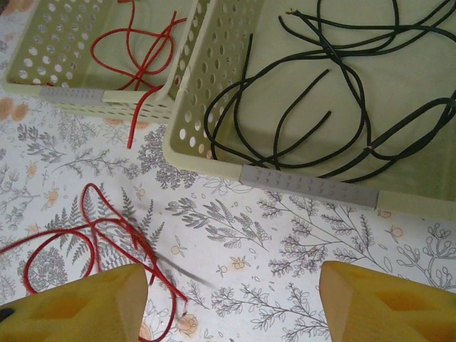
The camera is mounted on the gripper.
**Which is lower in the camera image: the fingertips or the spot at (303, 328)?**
the spot at (303, 328)

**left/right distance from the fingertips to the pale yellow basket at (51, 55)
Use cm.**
21.1 centimeters to the left

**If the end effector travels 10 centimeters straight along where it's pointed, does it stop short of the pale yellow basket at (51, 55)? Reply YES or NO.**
YES

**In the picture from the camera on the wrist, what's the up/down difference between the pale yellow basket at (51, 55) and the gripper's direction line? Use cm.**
5.8 centimeters up

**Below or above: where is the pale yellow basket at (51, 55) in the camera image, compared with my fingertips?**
above

